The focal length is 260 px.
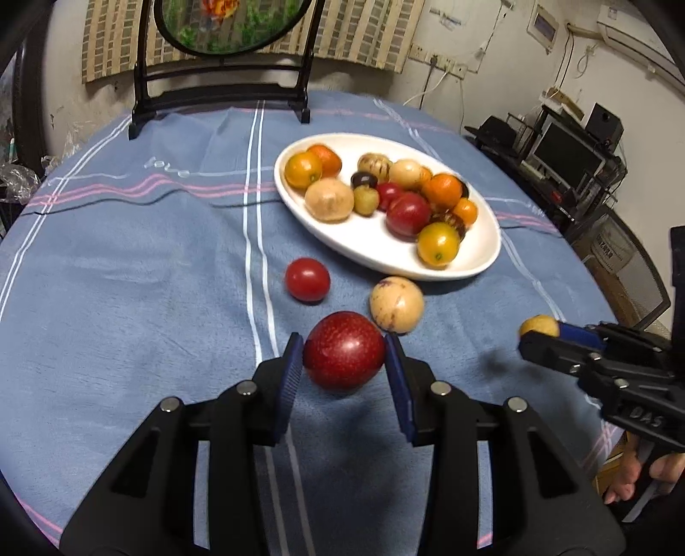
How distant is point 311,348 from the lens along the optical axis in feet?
0.367

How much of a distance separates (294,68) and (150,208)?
403mm

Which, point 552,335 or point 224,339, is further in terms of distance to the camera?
point 224,339

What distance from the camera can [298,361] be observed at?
0.106 metres

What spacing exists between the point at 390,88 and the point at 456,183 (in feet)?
3.497

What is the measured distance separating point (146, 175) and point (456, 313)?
0.354 metres

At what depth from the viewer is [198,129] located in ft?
1.086

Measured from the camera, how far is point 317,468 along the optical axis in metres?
0.114

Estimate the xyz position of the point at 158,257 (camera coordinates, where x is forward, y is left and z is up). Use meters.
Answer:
(0.177, 0.150, 0.011)

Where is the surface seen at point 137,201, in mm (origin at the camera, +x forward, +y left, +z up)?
(207, 215, 74)

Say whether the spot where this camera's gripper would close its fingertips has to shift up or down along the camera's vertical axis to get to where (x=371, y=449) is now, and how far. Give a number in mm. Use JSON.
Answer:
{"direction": "down", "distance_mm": 68}

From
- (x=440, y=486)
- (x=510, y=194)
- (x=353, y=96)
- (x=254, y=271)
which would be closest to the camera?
(x=440, y=486)

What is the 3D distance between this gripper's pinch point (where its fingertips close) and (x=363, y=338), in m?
0.022

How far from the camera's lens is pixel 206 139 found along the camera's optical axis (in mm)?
311

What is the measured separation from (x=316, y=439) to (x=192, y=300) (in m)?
0.123

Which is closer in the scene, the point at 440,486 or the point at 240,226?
the point at 440,486

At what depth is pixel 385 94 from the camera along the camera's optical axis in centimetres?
102.1

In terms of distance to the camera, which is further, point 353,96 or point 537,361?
point 353,96

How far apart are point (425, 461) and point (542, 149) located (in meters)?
1.702

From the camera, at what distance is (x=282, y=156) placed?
9.95 inches

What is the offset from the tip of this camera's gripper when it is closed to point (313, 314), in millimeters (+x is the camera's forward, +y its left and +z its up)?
(48, 19, 5)

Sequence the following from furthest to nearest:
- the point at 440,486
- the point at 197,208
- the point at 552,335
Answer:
the point at 197,208, the point at 552,335, the point at 440,486

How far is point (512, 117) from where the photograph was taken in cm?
108.2

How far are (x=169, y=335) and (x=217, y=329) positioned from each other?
0.112ft

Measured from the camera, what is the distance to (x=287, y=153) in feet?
0.864

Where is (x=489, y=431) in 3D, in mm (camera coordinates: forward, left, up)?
(63, -47, -51)

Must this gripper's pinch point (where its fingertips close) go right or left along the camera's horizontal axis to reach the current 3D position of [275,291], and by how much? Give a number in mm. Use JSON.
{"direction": "left", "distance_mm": 47}
